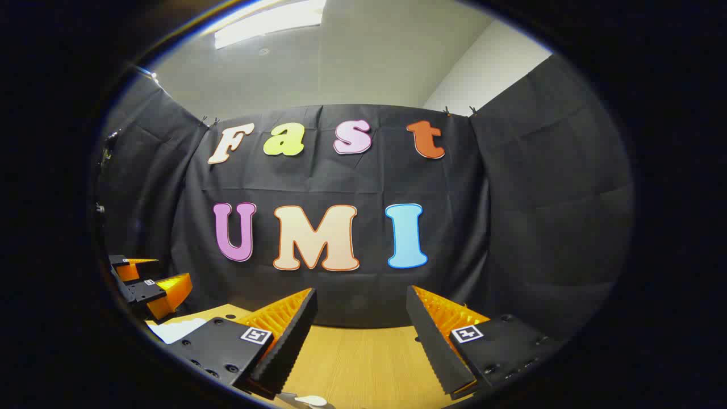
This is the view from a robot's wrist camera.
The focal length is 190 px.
Find the depth of the surface at [278, 95].
(A) 88 cm (B) 183 cm (C) 127 cm
Answer:
(B) 183 cm
Depth to the surface at [477, 199], please.
(A) 20 cm (B) 159 cm (C) 40 cm (D) 79 cm
Answer:
(D) 79 cm
is the surface at [329, 191] nearer to camera compared to the surface at [447, 99]
(A) No (B) Yes
Answer:
(B) Yes
At what distance from the camera does the surface at [318, 220] appear?
(A) 75 cm (B) 154 cm (C) 318 cm
Answer:
(A) 75 cm
distance from camera to the surface at [384, 132]?
(A) 88 cm (B) 43 cm
Answer:
(A) 88 cm
How far away does the surface at [447, 86] sit from the point where this was shot?
(A) 144 cm (B) 87 cm
Answer:
(A) 144 cm
In the actual world, the surface at [477, 199] is how far from the surface at [447, 99]?
(A) 150 cm (B) 301 cm
Answer:
(A) 150 cm
